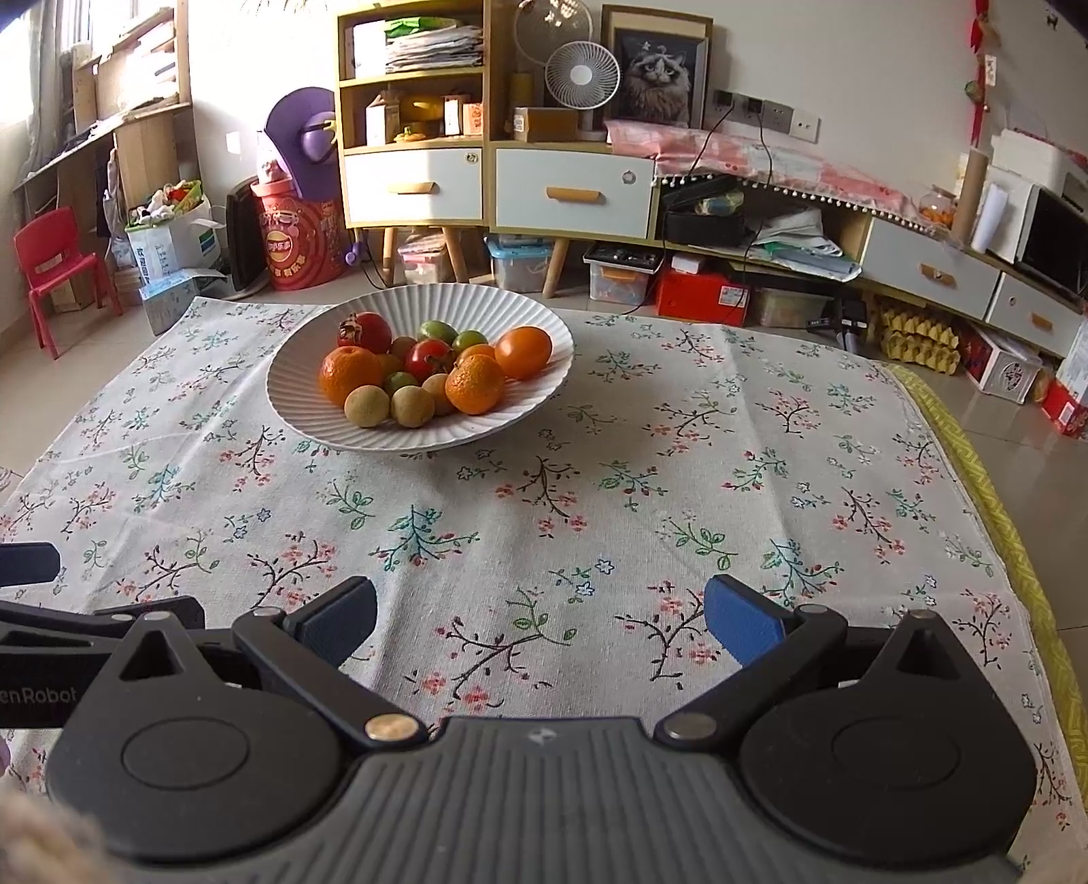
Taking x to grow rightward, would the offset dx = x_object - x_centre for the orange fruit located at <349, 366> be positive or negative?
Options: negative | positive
negative
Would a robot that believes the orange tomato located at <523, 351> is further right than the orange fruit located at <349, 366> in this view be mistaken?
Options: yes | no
no
